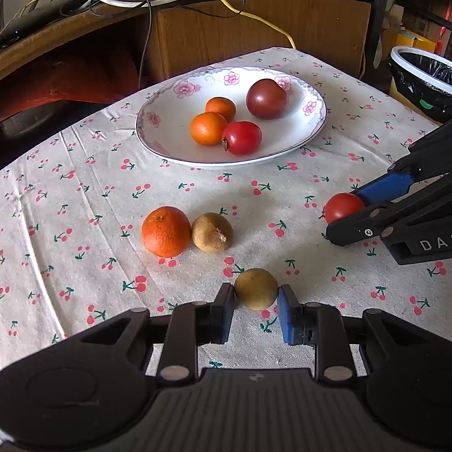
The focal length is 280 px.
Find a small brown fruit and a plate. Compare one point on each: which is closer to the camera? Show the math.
Small brown fruit: pixel (256, 288), depth ≈ 14.5 cm
Plate: pixel (165, 116), depth ≈ 26.7 cm
Compare the depths: 14.5 < 26.7
Closer: small brown fruit
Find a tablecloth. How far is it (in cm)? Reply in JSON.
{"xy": [68, 191], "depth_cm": 22.2}
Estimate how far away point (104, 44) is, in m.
0.400
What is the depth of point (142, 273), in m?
0.178
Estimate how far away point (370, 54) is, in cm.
54.0
